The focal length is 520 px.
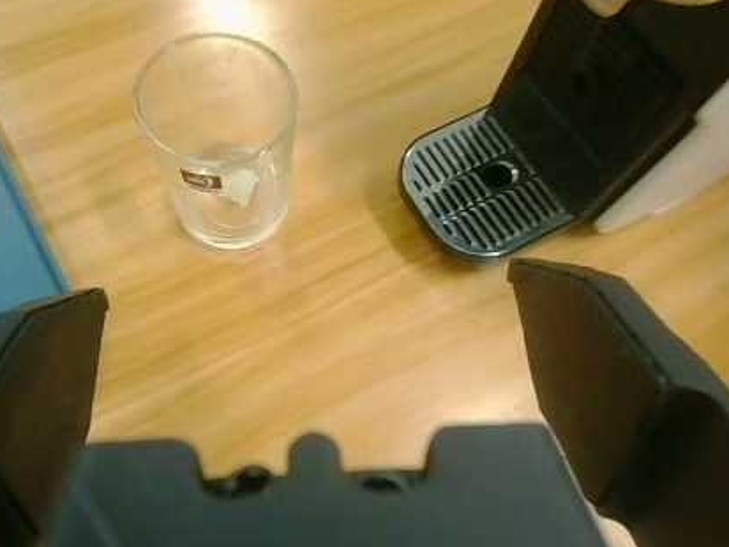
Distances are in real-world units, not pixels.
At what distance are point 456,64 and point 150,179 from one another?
215 mm

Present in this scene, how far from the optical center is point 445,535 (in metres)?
0.05

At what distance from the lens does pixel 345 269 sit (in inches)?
11.78

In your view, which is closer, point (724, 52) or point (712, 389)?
point (712, 389)

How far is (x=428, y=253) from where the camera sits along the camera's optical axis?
1.024ft

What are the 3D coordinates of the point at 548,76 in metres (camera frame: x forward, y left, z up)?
(0.279, -0.088, 0.095)

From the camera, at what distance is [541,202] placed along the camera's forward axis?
306 millimetres

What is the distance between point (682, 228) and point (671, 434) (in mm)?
309

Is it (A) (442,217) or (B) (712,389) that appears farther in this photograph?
(A) (442,217)

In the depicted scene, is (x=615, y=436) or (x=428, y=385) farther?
(x=428, y=385)

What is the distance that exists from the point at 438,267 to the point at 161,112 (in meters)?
0.17

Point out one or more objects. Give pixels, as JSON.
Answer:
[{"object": "small clear glass tumbler", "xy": [217, 142]}]

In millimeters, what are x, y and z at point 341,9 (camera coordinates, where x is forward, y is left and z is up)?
(383, 17, 181)

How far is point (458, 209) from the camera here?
0.30m

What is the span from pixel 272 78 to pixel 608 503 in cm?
22.8

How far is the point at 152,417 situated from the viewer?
0.25 m

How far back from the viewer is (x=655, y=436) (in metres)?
0.08

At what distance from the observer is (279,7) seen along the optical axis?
376 mm
